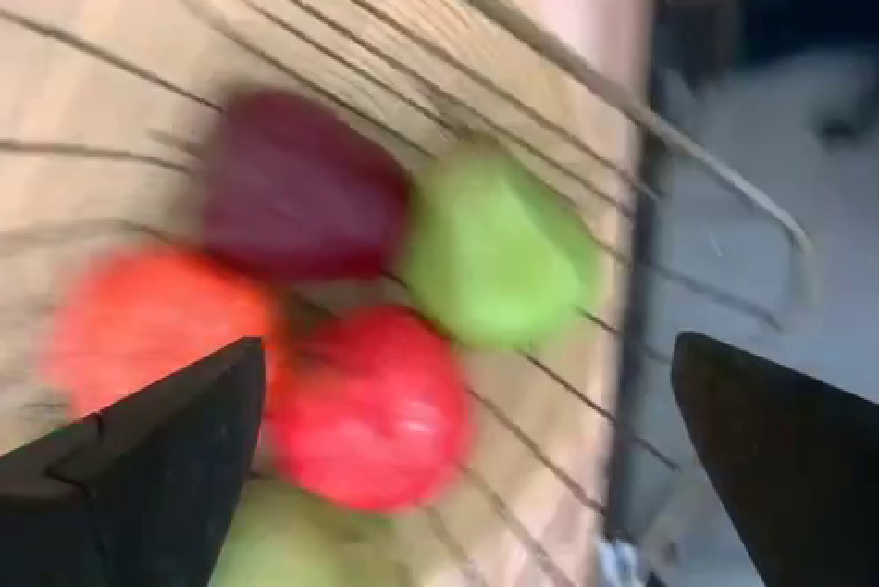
> Need the vertical delta between the gripper's pointing axis and the dark red apple in tool coordinates. Give it in centimetres.
0.8 centimetres up
> Is the gripper to the left of the green pear in the image?
1. Yes
2. No
1
> What is the lateral distance, with direction, from the gripper tips to the dark red apple?
1. 4.8 centimetres right
2. 4.8 centimetres left
2
> From where this photo was taken, how far away is the dark red apple?
1. 20.4 centimetres
2. 41.2 centimetres
1
